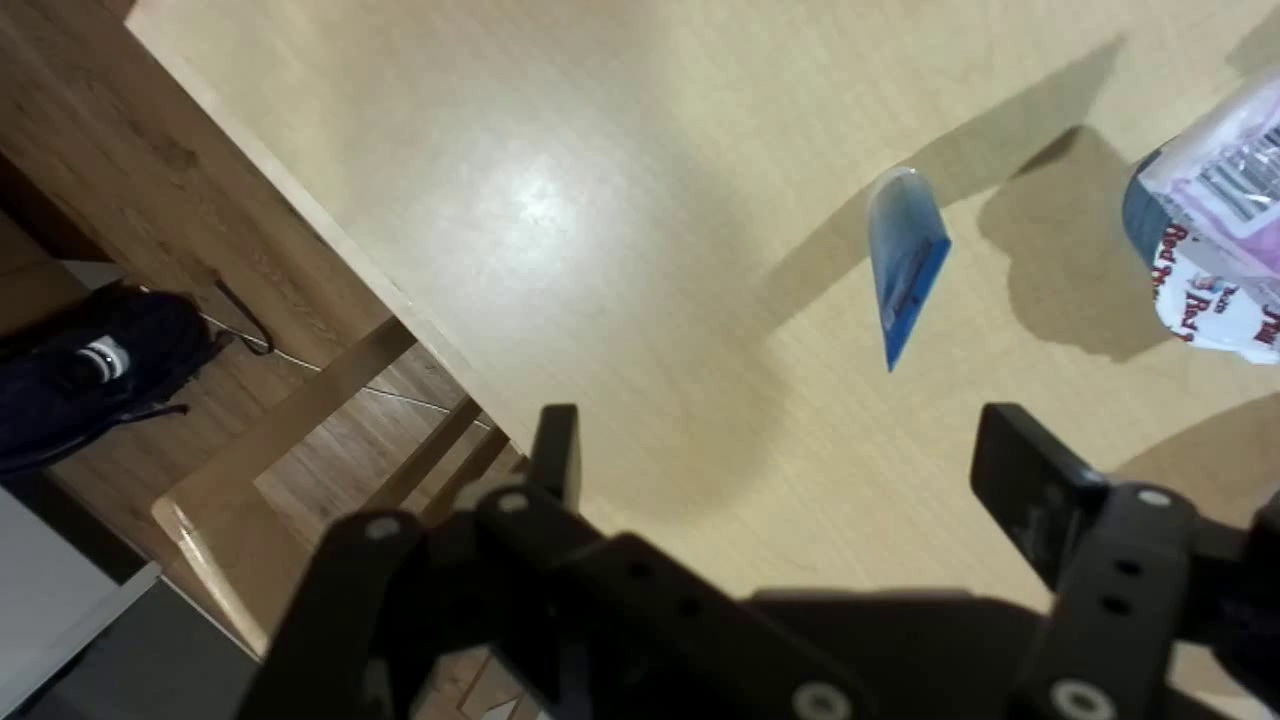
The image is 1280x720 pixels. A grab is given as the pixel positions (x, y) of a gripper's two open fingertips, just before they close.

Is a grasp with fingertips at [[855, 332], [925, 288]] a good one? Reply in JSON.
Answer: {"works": false, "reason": "finger_hits_object"}

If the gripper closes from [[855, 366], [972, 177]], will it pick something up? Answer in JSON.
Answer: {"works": true}

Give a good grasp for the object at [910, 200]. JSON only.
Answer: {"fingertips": [[865, 265], [942, 290]]}

